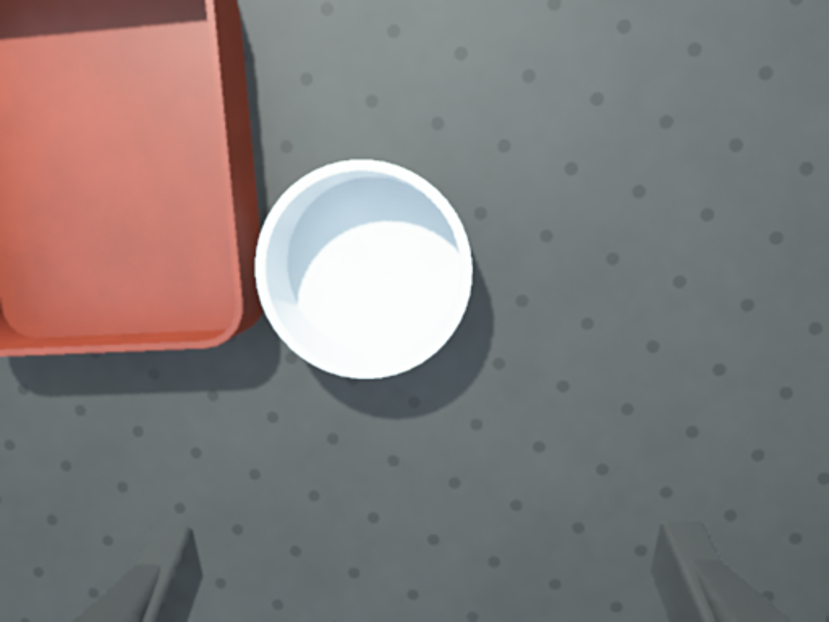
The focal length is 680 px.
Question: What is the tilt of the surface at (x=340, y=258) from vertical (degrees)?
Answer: around 90°

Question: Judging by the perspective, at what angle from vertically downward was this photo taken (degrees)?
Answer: around 10°

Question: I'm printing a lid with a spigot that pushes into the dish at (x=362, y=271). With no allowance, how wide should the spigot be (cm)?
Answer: around 9.7cm

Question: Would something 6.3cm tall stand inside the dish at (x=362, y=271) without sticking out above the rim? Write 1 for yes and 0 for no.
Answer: 0

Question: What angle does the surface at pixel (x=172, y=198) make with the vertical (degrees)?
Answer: around 90°

